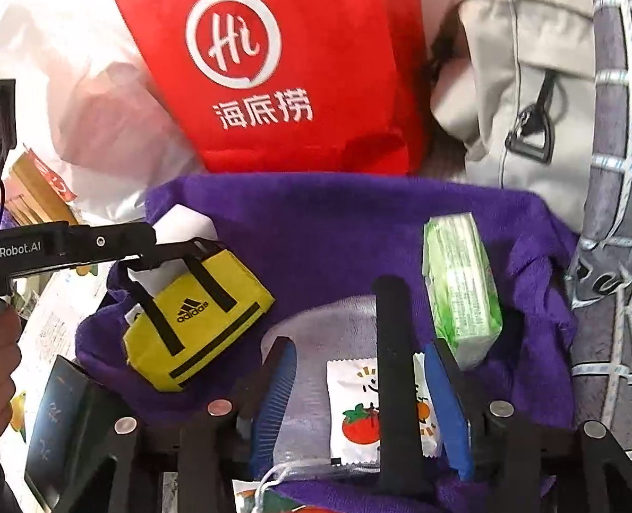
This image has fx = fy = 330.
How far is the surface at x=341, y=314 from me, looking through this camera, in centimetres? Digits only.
20.0

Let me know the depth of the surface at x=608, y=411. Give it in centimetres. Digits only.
9.1

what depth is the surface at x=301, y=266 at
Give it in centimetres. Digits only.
24.4

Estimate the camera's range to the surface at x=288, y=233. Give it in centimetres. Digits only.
26.5

